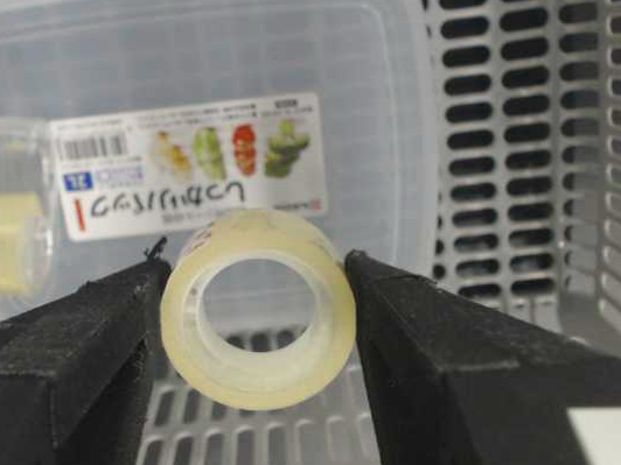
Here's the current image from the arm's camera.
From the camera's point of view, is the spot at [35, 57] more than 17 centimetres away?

Yes.

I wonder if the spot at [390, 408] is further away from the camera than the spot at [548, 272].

No.

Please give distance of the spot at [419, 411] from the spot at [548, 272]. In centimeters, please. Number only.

33.7

